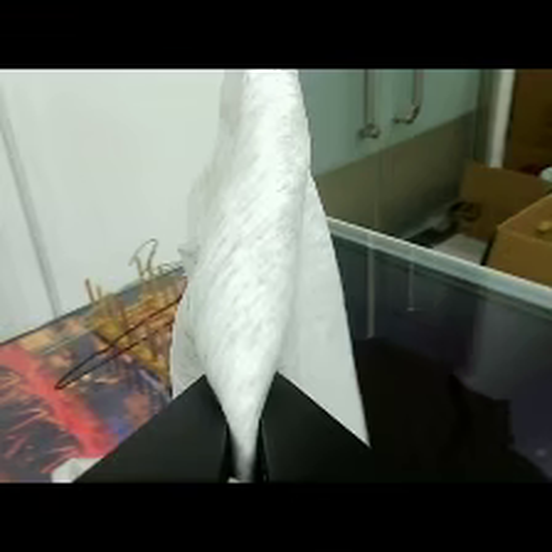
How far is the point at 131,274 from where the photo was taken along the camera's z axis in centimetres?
84.1

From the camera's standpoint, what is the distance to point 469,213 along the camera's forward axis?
167.9 cm
